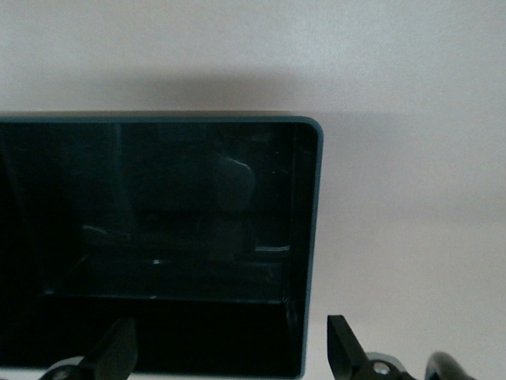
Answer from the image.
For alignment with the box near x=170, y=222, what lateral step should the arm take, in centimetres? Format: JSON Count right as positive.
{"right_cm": -8.0}

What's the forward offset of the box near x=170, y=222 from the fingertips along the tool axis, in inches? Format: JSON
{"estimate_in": 7.9}

